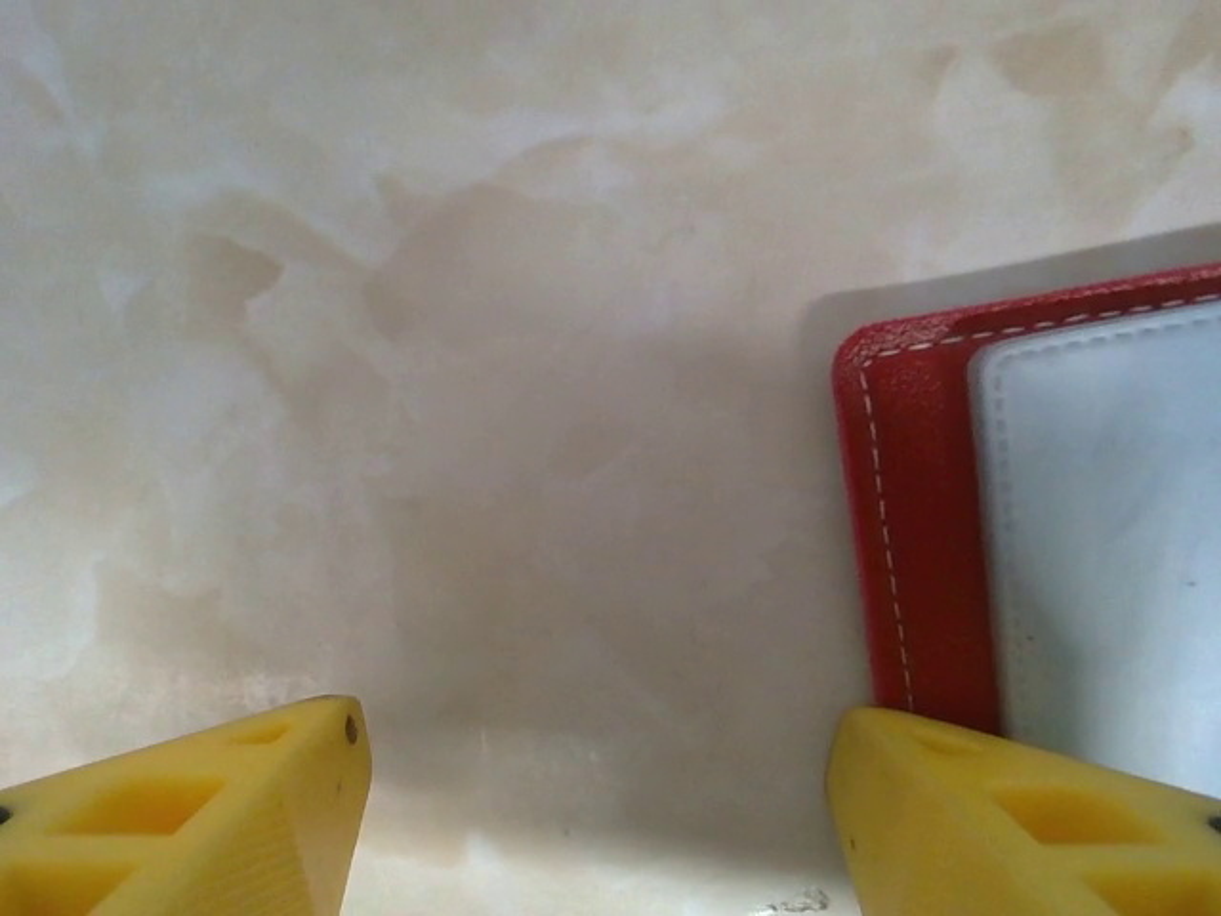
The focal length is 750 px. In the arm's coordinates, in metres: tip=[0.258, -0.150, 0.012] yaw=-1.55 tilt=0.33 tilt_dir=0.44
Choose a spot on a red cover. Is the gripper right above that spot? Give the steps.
Red cover: at (901, 371)
Spot straight below the gripper: (608, 722)
Error right in the image ≈ 0.032 m
Error up in the image ≈ 0.046 m
Image right, in the arm's axes = (cos(yaw), sin(yaw)) = (cos(-1.55), sin(-1.55)) = (0.021, -1.000)
Image up, in the arm's axes = (-sin(yaw), cos(yaw)) = (1.000, 0.021)
Move = error right · image right + error up · image up = 0.032 · (0.021, -1.000) + 0.046 · (1.000, 0.021) = (0.047, -0.031) m
Goal = tip + move = (0.258, -0.150) + (0.047, -0.031) = (0.305, -0.181) m
Distance to move = √(0.047² + (-0.031)²) = 0.056 m
Lined up (within 0.02 m)? 0.056 ≥ 0.02, so no
